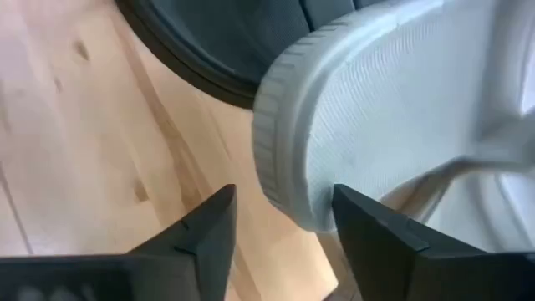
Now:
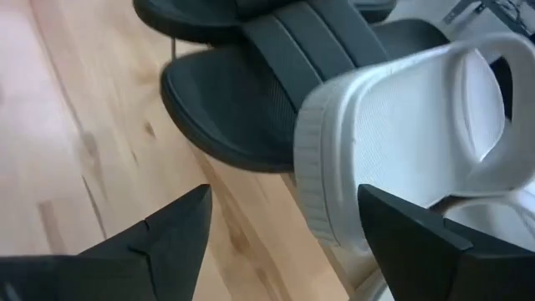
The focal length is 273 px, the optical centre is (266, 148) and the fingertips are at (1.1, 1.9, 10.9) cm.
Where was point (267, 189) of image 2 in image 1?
[231, 145]
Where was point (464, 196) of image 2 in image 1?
[477, 162]
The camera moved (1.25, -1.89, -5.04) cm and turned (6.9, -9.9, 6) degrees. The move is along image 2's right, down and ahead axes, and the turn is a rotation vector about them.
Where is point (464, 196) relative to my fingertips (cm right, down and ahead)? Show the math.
Same point in image 1: (477, 162)
Lens distortion: small
Corrected for the turn = (477, 162) rotated by (-6.9, 9.9, -6) degrees = (570, 172)
Shift in x = 570 - 464 = 106 px
Pixels from centre = 570 - 266 = 304 px
Depth = (focal length * move right - pixels from centre * move ahead) / shift = (273 * 1.25 - 304 * (-5.04)) / 106 = (341.25 - (-1532.16)) / 106 = 1873.41 / 106 = 17.7 cm
Right of the camera: about 13.1 cm
Down from the camera: about 3.1 cm
Offset = (right, down, depth) - fingertips = (13.1, 3.1, 17.7) - (1.1, 1.9, 10.9) = (12.0, 1.2, 6.8) cm
Would the fingertips close on that exact spot? no
